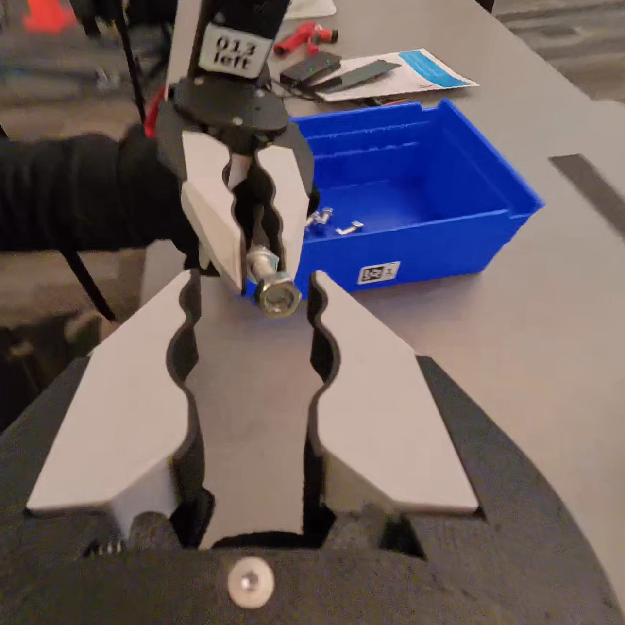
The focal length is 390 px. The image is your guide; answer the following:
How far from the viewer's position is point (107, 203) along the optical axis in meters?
0.29

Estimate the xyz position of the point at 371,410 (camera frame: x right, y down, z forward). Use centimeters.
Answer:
(1.1, 2.0, 8.2)

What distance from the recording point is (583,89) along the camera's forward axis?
2193 millimetres

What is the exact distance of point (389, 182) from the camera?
0.57 m

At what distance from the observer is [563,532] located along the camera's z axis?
6.6cm

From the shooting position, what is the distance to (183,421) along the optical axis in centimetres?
7.3

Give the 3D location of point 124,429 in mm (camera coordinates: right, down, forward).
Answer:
(-36, 22, 70)

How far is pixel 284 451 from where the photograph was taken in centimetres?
34.3

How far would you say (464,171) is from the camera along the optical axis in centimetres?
49.0

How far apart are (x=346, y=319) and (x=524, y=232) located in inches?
19.33

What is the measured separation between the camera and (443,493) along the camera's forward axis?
6.8 cm

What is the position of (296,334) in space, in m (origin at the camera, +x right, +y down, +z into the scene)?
(-0.020, 0.023, 0.415)

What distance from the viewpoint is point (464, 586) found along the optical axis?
0.178 ft

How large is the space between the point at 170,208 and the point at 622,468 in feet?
1.38
